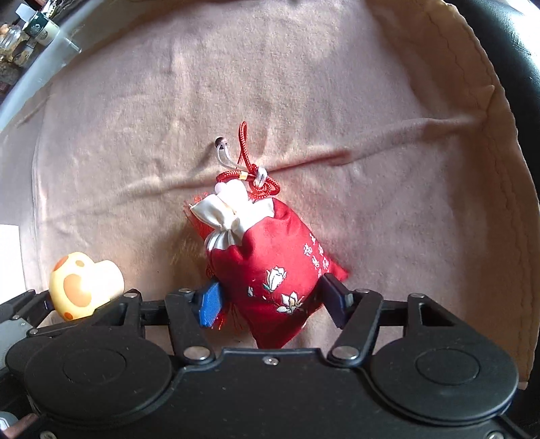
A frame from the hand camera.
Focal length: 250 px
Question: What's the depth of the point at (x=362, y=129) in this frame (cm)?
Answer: 17.0cm.

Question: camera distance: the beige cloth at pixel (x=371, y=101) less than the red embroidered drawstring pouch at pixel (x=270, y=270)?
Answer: No.

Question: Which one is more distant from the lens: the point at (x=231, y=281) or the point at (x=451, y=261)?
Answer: The point at (x=451, y=261).

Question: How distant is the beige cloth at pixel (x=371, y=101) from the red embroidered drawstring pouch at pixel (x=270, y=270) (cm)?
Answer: 15.0cm.

